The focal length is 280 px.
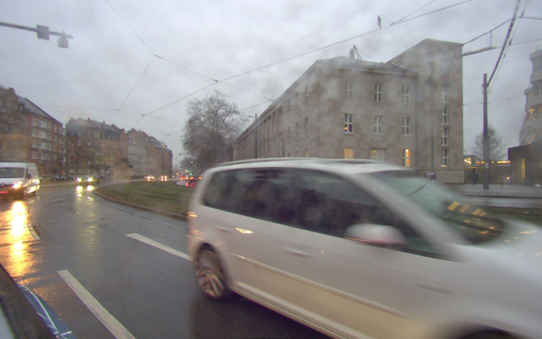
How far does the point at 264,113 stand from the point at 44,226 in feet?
146

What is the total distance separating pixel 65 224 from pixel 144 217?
2.22m

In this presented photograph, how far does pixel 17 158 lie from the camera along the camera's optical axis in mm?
63906

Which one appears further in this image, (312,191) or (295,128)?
(295,128)

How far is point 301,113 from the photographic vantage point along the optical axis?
111ft

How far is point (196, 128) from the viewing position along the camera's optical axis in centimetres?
4921

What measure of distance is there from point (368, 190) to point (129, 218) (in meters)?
9.21

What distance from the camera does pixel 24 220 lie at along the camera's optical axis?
30.5 ft

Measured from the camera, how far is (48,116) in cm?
7885

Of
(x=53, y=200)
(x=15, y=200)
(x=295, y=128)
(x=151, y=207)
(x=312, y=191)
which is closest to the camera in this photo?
(x=312, y=191)

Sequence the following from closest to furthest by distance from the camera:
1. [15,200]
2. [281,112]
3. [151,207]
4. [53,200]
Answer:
[151,207] < [53,200] < [15,200] < [281,112]

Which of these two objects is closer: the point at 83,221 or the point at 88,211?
the point at 83,221

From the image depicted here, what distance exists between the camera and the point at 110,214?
1056 centimetres

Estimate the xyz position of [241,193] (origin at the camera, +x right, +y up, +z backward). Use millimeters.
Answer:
(-299, -282, -3274)

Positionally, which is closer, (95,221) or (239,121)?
(95,221)

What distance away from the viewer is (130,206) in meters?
12.3

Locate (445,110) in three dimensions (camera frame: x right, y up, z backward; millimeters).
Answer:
(20341, 6431, -32126)

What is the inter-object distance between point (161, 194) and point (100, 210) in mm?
8544

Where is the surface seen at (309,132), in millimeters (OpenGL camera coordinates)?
(4713, 3872, -31223)

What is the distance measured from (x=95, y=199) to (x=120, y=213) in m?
8.26

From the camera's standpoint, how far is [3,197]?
1846 centimetres

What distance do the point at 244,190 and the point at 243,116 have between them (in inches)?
2166

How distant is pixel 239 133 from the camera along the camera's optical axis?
54.9 meters
